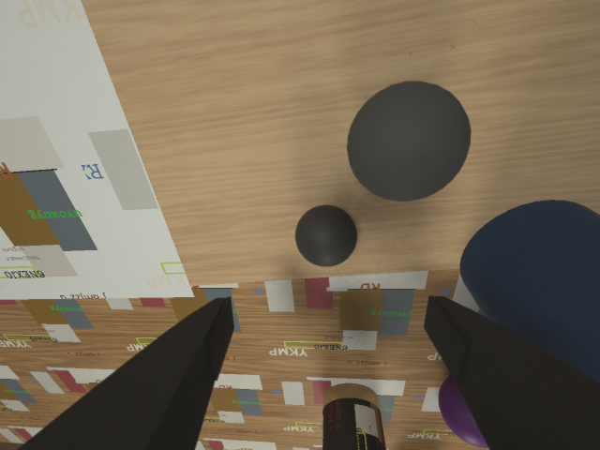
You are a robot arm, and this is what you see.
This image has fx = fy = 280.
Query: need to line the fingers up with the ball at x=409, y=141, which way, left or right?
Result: Right.
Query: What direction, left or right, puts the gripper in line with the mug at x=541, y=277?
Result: Right.
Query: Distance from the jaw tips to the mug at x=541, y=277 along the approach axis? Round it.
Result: Approximately 0.03 m.
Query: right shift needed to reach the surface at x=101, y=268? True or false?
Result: False.
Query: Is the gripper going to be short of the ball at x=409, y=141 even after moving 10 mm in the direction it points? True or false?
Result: True.
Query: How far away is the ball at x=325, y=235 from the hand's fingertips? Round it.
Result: Approximately 0.05 m.
